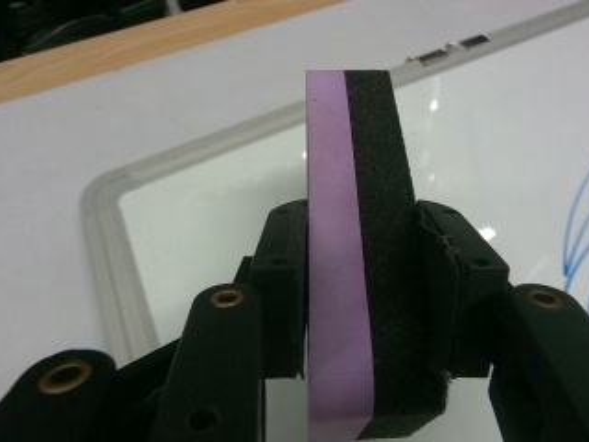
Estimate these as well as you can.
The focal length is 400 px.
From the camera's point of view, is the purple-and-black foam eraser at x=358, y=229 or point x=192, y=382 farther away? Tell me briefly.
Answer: It would be the purple-and-black foam eraser at x=358, y=229.
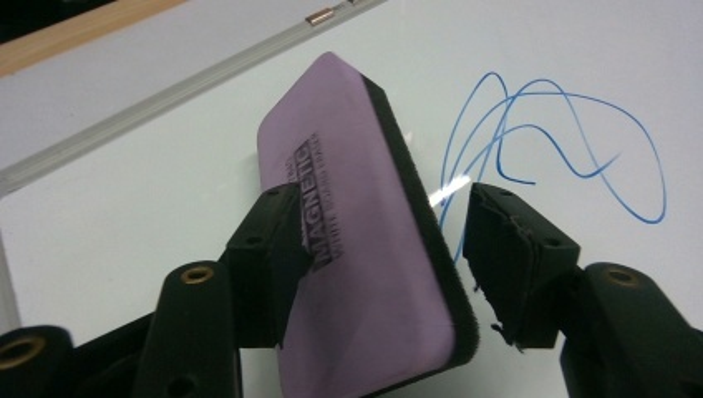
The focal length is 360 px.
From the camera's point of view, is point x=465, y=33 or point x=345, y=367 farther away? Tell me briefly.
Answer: It would be point x=465, y=33.
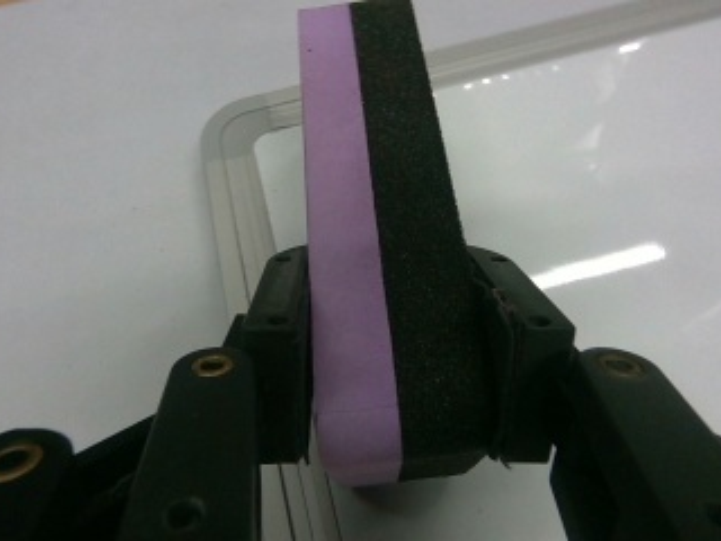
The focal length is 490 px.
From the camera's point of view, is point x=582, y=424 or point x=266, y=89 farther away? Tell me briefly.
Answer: It would be point x=266, y=89.
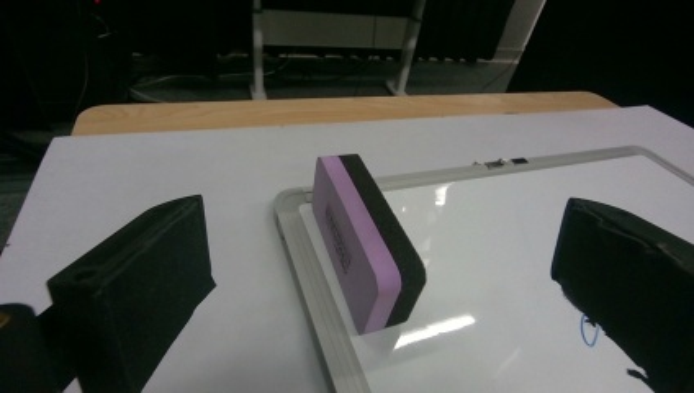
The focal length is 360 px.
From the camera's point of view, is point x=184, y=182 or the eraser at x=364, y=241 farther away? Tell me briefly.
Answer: It would be point x=184, y=182.
